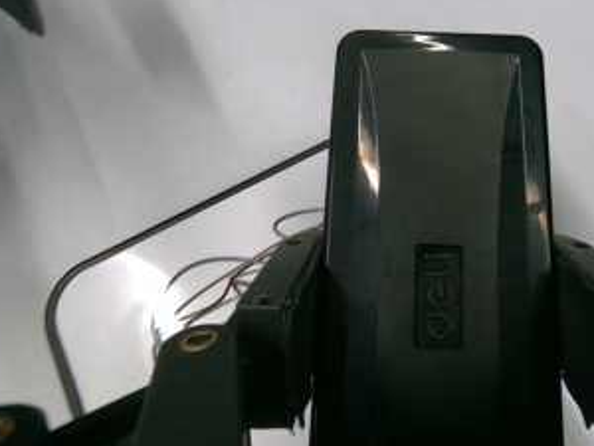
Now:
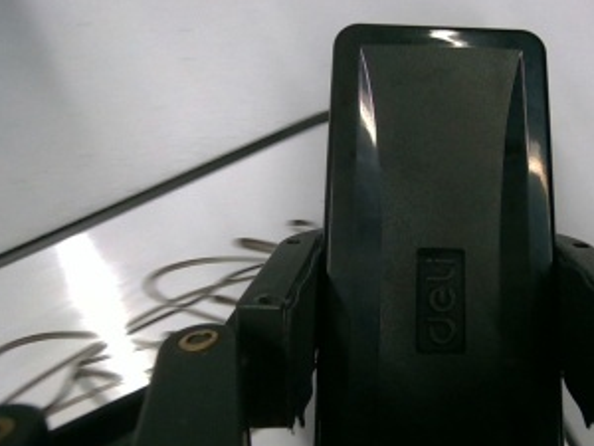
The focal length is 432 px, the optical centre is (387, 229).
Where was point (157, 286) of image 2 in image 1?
[279, 229]
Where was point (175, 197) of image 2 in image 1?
[289, 172]
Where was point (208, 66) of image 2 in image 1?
[308, 91]
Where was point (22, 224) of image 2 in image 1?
[195, 195]
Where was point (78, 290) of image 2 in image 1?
[230, 232]
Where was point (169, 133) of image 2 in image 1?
[284, 134]
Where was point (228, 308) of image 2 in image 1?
hidden
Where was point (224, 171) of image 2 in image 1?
[321, 154]
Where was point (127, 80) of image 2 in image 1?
[257, 103]
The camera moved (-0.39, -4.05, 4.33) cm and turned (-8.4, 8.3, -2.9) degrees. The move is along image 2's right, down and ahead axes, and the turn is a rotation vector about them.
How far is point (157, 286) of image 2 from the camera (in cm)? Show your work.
Match in image 1: (279, 229)
Lens distortion: small
Corrected for the turn = (279, 229) rotated by (8.4, -8.3, 2.9) degrees = (209, 156)
Parallax in y = 156 - 286 = -130 px
Pixels from centre = 156 - 229 = -73 px
Depth = (focal length · move down - pixels from centre · move ahead) / parallax = (432 · (-4.05) - (-73) · 4.33) / (-130) = (-1749.6 - (-316.09)) / (-130) = -1433.51 / (-130) = 11.0 cm
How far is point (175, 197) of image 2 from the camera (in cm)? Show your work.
Match in image 1: (289, 172)
Lens distortion: small
Corrected for the turn = (289, 172) rotated by (8.4, -8.3, 2.9) degrees = (221, 94)
Parallax in y = 94 - 197 = -103 px
Pixels from centre = 94 - 229 = -135 px
Depth = (focal length · move down - pixels from centre · move ahead) / parallax = (432 · (-4.05) - (-135) · 4.33) / (-103) = (-1749.6 - (-584.55)) / (-103) = -1165.05 / (-103) = 11.3 cm
